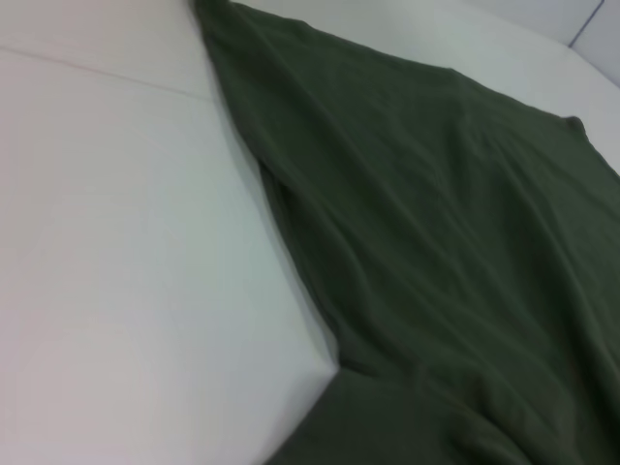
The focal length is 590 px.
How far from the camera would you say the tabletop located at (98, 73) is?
0.375 m
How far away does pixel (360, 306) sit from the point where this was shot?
0.305 m
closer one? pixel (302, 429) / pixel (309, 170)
pixel (302, 429)
